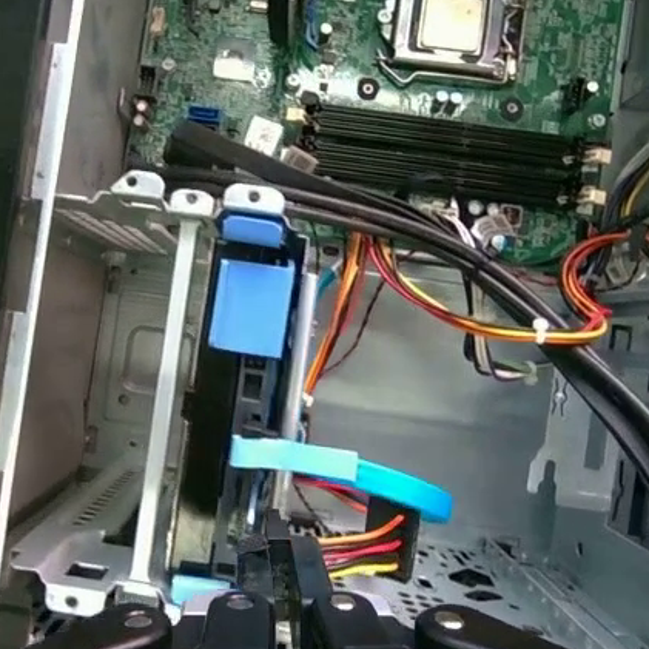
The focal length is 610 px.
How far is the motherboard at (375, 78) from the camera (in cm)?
31.7
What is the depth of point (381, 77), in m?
0.32
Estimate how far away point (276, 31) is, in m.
0.28
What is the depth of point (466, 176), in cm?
30.7
